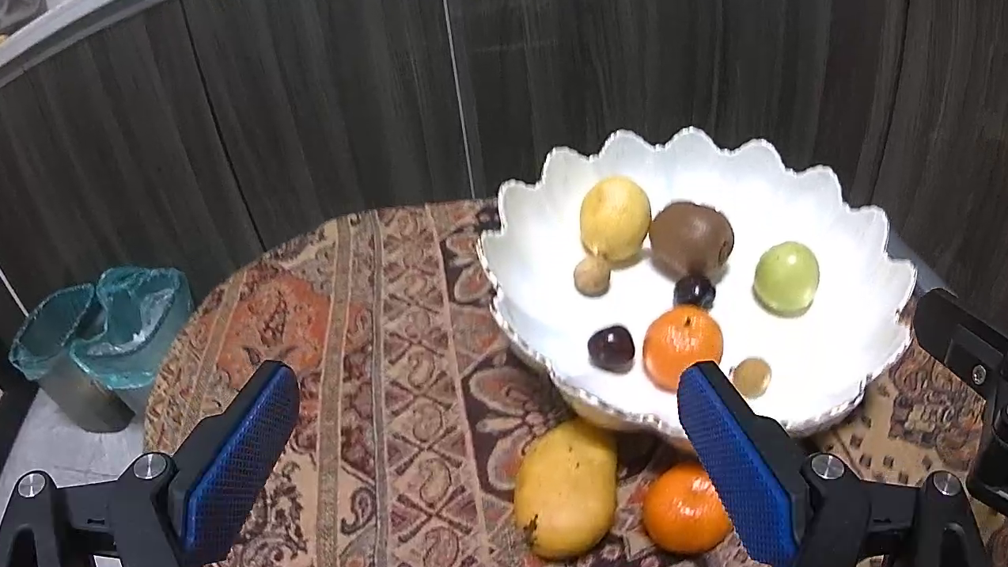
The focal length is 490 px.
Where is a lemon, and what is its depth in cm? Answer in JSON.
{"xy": [614, 207], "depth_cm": 33.1}
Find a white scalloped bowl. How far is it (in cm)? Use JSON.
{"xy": [825, 354], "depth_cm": 24.8}
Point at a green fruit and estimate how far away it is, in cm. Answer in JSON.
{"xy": [786, 283], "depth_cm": 27.2}
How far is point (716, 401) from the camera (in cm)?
9.0
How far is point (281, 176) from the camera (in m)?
0.760
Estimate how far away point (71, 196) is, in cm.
70.8
